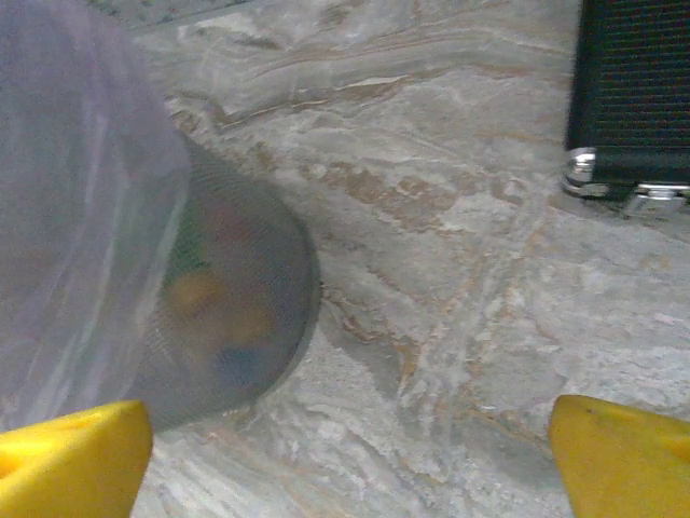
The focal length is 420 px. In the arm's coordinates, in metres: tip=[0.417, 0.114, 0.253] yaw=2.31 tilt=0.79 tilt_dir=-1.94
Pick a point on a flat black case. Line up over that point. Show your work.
Flat black case: pixel (636, 97)
Going straight down, the gripper lands at: (485, 380)
Offset right in the picture: about 0.105 m
Offset up in the picture: about 0.154 m
Picture right, in the arm's axes = (cos(yaw), sin(yaw)) = (cos(2.31), sin(2.31)) = (-0.674, 0.739)
Picture up, in the arm's axes = (-sin(yaw), cos(yaw)) = (-0.739, -0.674)
Move = offset right * picture right + offset up * picture up = 0.105 * (-0.674, 0.739) + 0.154 * (-0.739, -0.674) = (-0.185, -0.026) m
Target = tip + move = (0.417, 0.114) + (-0.185, -0.026) = (0.232, 0.088) m
Length of the move = sqrt((-0.185)^2 + (-0.026)^2) = 0.187 m
Lined up before moving (within 0.02 m)? 0.187 >= 0.02, so no
